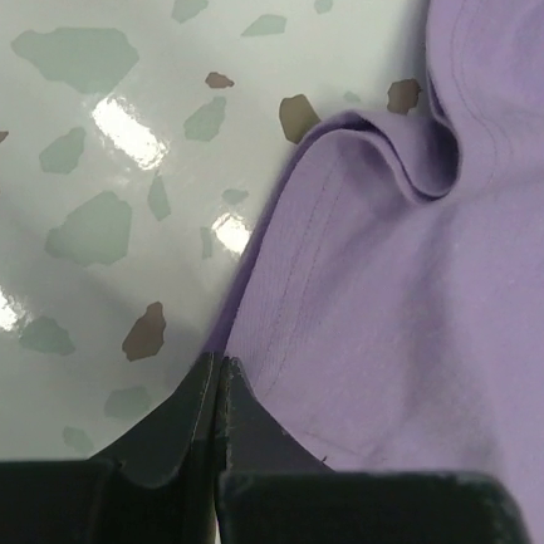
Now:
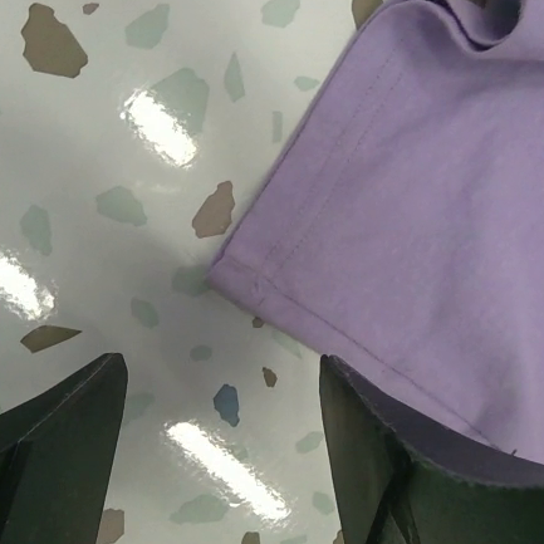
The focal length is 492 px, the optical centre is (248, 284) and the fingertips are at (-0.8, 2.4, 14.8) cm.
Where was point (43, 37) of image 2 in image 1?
out of view
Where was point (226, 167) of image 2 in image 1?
[155, 288]
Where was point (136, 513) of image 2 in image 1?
out of view
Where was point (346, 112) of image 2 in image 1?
[297, 231]
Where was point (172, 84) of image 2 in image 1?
[92, 209]
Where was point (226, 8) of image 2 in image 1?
[146, 125]
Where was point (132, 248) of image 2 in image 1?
[60, 378]
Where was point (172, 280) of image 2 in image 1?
[105, 406]
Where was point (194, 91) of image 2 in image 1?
[116, 213]
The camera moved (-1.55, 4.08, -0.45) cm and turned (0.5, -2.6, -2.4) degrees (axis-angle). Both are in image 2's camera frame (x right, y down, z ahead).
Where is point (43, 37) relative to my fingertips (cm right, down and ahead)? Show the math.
In image 1: out of view, so can't triangulate
Depth by eye ≈ 14.9 cm
Right of the camera ≈ -6.3 cm
Down from the camera ≈ -7.6 cm
From the fingertips = (right, down, depth) - fingertips = (-6.3, -7.6, 14.9) - (-0.8, 2.4, 14.8) = (-5.5, -10.0, 0.1) cm
Between the fingers? no
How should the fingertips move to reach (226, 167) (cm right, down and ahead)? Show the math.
In image 1: (155, 288)
Lens distortion: small
Corrected for the turn = (155, 288) rotated by (-0.5, 2.6, 2.4) degrees = (178, 289)
Disparity in y = 289 - 167 = 122 px
Pixels from centre = 289 - 284 = 5 px
Depth = (focal length · move down - pixels from centre · move ahead) / disparity = (492 · 4.08 - 5 · (-0.45)) / 122 = (2007.36 - (-2.25)) / 122 = 2009.61 / 122 = 16.5 cm
Right of the camera = (x - centre x) · depth / focal length = (226 - 248) · 16.5 / 492 = -0.7 cm
Down from the camera = (y - centre y) · depth / focal length = (167 - 284) · 16.5 / 492 = -3.9 cm
From the fingertips = (right, down, depth) - fingertips = (-0.7, -3.9, 16.5) - (-0.8, 2.4, 14.8) = (0.1, -6.3, 1.7) cm
Between the fingers? no
